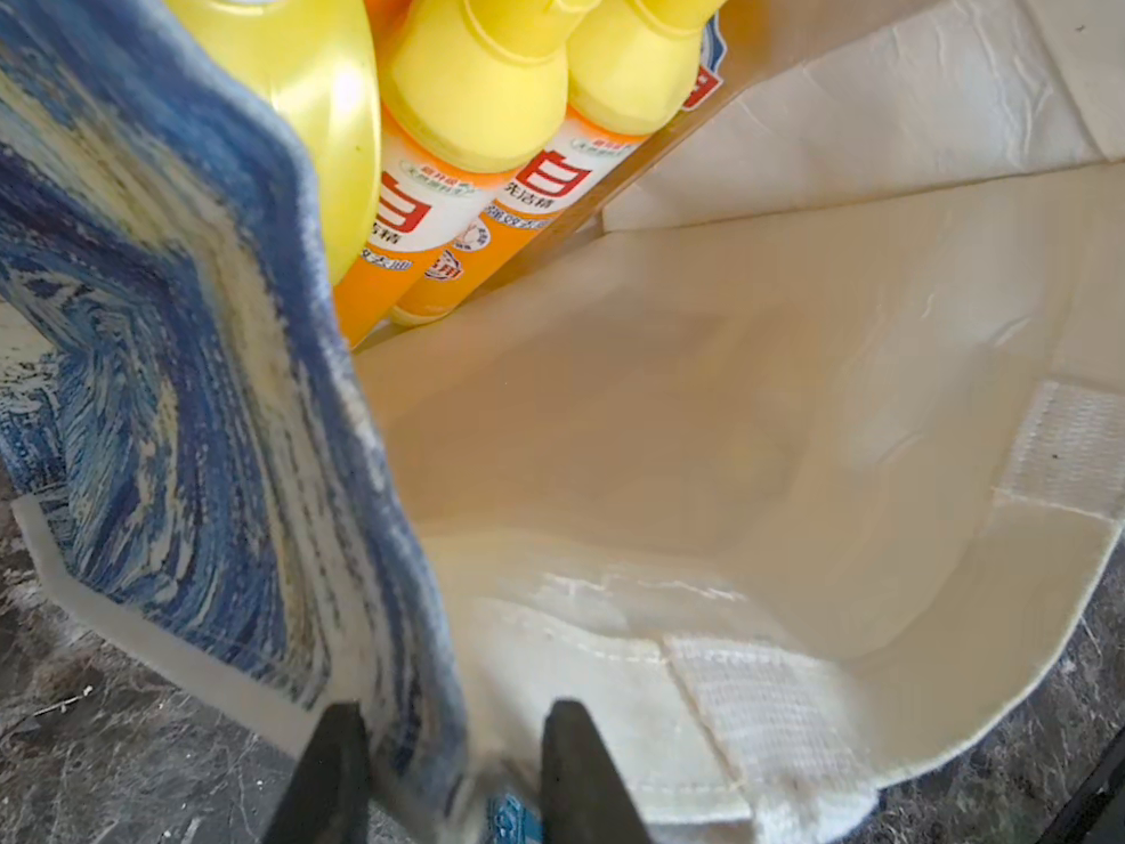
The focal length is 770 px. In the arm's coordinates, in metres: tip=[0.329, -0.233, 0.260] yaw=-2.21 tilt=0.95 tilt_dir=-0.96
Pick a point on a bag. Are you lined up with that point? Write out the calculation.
Bag: pixel (381, 545)
Where the gripper would land if lowered straight down: (452, 742)
Gap right in the picture ≈ -0.014 m
Gap up in the picture ≈ 0.020 m
Picture right, in the arm's axes = (cos(yaw), sin(yaw)) = (cos(-2.21), sin(-2.21)) = (-0.597, -0.803)
Picture up, in the arm's axes = (-sin(yaw), cos(yaw)) = (0.803, -0.597)
Move = gap right · picture right + gap up · picture up = -0.014 · (-0.597, -0.803) + 0.020 · (0.803, -0.597) = (0.024, -0.001) m
Goal = tip + move = (0.329, -0.233) + (0.024, -0.001) = (0.353, -0.234) m
Length of the move = √(0.024² + (-0.001)²) = 0.024 m
Lined up (within 0.02 m)? 0.024 ≥ 0.02, so no
